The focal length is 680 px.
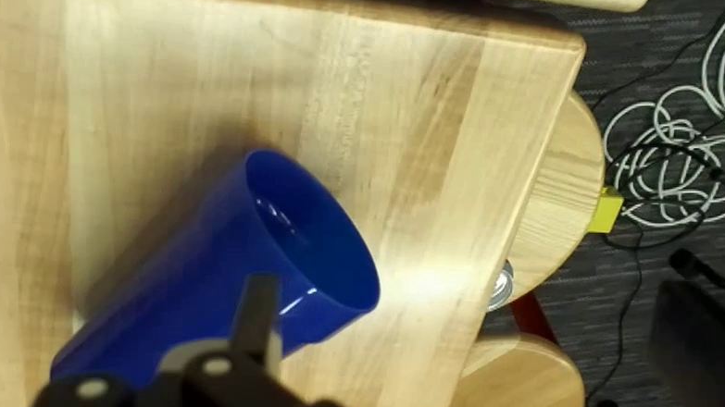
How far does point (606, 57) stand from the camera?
4.824 feet

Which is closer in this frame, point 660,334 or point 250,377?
point 250,377

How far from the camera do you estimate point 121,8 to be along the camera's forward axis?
284 mm

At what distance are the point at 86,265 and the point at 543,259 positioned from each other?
0.562 metres

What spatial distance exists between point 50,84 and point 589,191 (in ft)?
1.925

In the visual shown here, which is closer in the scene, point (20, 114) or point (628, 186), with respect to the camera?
point (20, 114)

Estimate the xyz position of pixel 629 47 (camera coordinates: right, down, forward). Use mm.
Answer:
(565, -330, 1468)

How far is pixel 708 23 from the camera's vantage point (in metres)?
1.476

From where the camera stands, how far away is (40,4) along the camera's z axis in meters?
0.278

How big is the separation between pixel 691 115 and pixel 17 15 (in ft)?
5.212

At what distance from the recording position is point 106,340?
0.971 ft

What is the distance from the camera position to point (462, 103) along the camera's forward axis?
0.331 m

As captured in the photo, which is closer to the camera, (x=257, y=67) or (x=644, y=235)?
(x=257, y=67)

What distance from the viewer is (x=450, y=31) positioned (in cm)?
31.3

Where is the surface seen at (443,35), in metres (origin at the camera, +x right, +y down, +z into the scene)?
(0.037, -0.076, 0.313)

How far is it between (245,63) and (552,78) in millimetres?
146

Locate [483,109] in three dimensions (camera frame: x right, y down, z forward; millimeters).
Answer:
(59, -46, 335)

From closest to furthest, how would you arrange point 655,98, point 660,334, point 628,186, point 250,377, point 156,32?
point 250,377
point 660,334
point 156,32
point 655,98
point 628,186

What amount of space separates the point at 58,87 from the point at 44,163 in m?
0.039

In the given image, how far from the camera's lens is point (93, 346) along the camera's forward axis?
0.300 meters

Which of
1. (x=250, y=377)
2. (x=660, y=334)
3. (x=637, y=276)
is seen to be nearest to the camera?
(x=250, y=377)

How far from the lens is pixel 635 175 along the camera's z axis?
163.9cm

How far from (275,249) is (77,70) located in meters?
0.124
